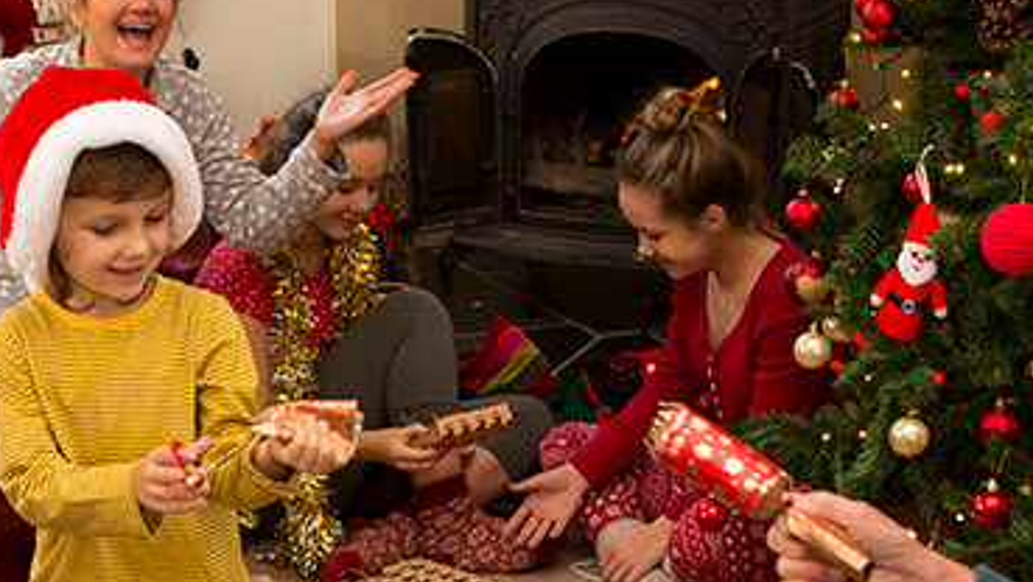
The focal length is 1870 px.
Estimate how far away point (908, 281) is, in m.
2.721
